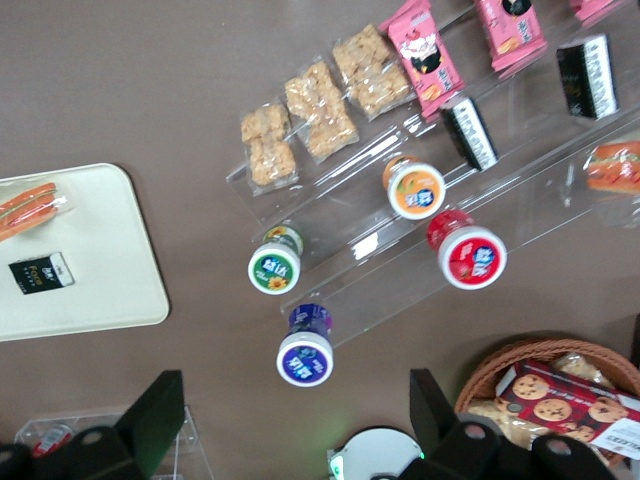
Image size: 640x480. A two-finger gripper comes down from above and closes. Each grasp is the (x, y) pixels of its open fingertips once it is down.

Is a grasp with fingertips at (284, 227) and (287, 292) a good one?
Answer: No

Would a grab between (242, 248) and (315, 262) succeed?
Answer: Yes

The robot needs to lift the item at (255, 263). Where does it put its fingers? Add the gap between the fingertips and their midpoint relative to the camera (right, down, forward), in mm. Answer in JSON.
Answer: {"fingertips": [[242, 264], [315, 265]], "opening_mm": 83, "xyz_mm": [-52, 28, 442]}

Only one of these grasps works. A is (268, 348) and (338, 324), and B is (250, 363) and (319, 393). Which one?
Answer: A

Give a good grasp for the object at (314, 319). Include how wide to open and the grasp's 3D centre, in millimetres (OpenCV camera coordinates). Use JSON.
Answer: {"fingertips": [[272, 338], [342, 350]], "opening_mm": 74, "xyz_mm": [-18, 108, 402]}

